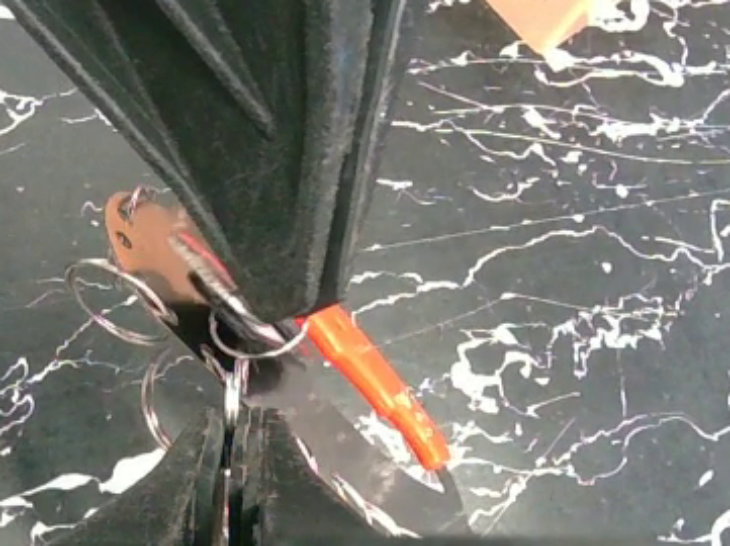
Find the depth of pixel column 310, row 292.
About 136 mm

Does pixel column 579, row 449 lie beyond 600 mm of the camera? Answer yes or no.
No

Distance of pixel column 579, row 449 relative to pixel column 156, row 476?
About 261 mm

Give the depth of pixel column 189, row 522 relative to the camera.
About 88 mm

